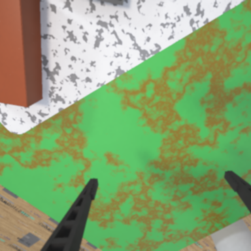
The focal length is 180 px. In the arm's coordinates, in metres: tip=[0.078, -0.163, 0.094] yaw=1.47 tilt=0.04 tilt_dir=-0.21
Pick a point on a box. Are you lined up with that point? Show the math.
Box: pixel (6, 52)
Where the gripper would land: (149, 121)
Offset right in the picture ≈ -0.142 m
Offset up in the picture ≈ 0.097 m
Picture right, in the arm's axes = (cos(yaw), sin(yaw)) = (cos(1.47), sin(1.47)) = (0.101, 0.995)
Picture up, in the arm's axes = (-sin(yaw), cos(yaw)) = (-0.995, 0.101)
Move = offset right × picture right + offset up × picture up = -0.142 × (0.101, 0.995) + 0.097 × (-0.995, 0.101) = (-0.111, -0.131) m
Goal = tip + move = (0.078, -0.163) + (-0.111, -0.131) = (-0.033, -0.294) m
Length of the move = √((-0.111)² + (-0.131)²) = 0.172 m
Lined up (within 0.02 m)? 0.172 ≥ 0.02, so no
